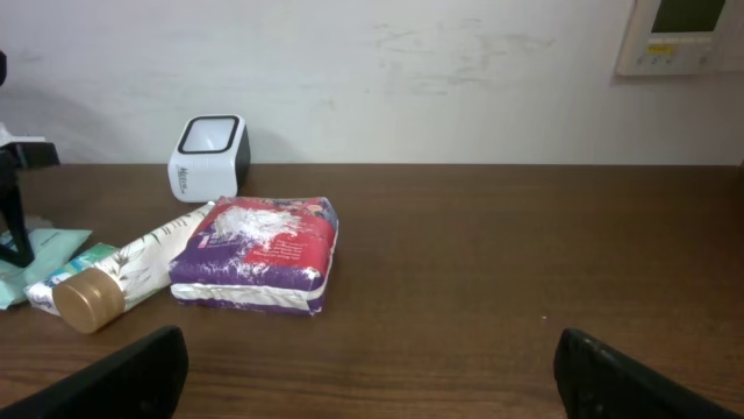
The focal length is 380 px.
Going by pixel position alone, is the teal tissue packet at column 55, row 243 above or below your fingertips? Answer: In the frame, the teal tissue packet at column 55, row 243 is above the fingertips.
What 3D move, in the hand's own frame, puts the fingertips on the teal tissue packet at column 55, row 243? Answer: It's 12 inches to the left, 4 inches down and 10 inches forward in the gripper's frame.
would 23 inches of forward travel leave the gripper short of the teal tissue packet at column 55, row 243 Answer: no
